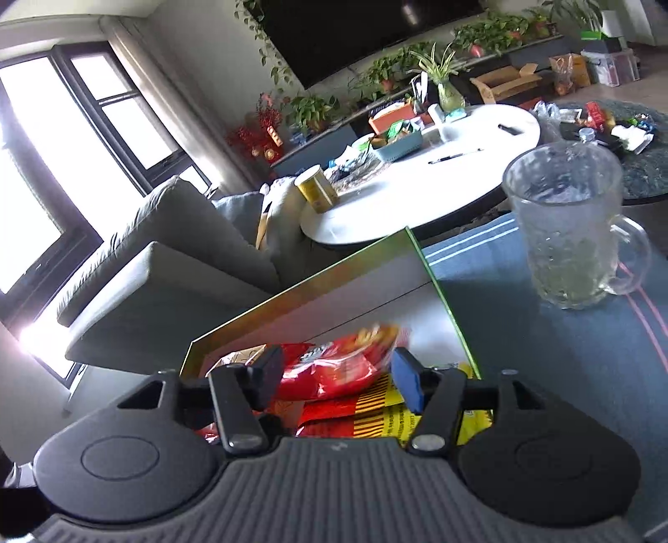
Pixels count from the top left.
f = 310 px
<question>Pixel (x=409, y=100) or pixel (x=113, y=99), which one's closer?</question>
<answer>pixel (x=409, y=100)</answer>
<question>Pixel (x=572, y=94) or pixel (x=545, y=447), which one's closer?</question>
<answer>pixel (x=545, y=447)</answer>
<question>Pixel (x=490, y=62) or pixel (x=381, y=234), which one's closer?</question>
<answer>pixel (x=381, y=234)</answer>
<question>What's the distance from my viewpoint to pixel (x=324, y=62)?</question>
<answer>1.89 metres</answer>
